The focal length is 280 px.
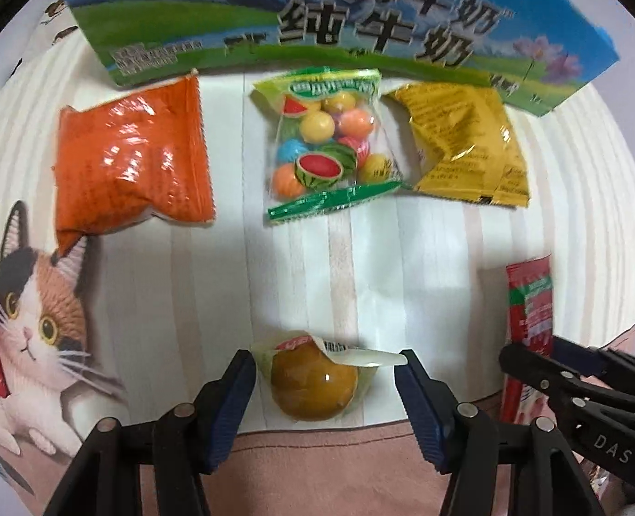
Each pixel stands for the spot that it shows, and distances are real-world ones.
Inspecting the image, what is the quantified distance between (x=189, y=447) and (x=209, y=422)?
0.010 metres

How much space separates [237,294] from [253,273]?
0.012 m

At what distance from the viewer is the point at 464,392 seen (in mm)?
133

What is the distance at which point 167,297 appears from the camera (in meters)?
0.123

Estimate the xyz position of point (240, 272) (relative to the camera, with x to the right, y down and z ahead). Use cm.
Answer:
(-3.6, 0.7, 12.9)

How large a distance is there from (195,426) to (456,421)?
82 mm

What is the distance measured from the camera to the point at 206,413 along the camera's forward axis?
0.227ft

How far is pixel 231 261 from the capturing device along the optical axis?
0.129m

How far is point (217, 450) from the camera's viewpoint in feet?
0.202

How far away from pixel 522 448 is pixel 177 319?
0.502 ft

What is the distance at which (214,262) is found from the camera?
128 mm

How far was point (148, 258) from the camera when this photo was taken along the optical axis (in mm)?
123

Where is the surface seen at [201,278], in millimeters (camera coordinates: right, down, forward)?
(-55, 9, 126)

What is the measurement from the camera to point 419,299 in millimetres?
135

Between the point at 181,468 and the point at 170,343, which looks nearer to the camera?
the point at 181,468

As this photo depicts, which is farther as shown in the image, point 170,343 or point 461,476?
point 170,343

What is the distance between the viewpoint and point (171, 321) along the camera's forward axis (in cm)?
12.2

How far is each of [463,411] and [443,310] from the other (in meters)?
0.065

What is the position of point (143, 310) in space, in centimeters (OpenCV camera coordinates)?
(-8.8, 2.5, 12.0)

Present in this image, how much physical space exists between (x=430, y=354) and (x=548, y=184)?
151 mm
